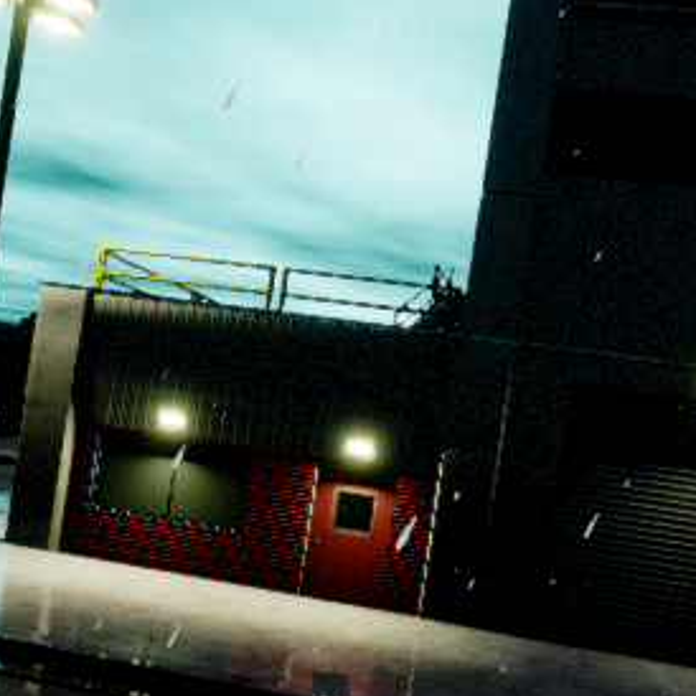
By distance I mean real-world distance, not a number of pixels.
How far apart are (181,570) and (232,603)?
242cm

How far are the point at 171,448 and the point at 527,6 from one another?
10.0 metres

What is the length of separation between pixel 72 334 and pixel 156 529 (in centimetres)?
395

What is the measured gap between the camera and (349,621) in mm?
12601

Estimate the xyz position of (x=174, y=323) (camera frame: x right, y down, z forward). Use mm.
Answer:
(-3059, -285, 15886)

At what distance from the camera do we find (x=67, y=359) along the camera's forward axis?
1618 centimetres

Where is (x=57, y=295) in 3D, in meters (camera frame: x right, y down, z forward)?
(-5.22, -0.78, 16.44)

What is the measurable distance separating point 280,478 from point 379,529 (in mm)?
2022

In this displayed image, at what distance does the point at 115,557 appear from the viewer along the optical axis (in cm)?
1551

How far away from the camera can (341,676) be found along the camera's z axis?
9455mm

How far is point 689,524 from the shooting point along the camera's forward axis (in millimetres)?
12823

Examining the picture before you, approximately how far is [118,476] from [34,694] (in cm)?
743

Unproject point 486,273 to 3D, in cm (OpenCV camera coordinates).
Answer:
(245, -119, 1405)

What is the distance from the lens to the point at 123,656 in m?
9.33

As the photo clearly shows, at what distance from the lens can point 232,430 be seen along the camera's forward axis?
49.9 feet

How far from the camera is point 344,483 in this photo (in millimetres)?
14537

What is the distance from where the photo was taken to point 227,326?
15567 mm
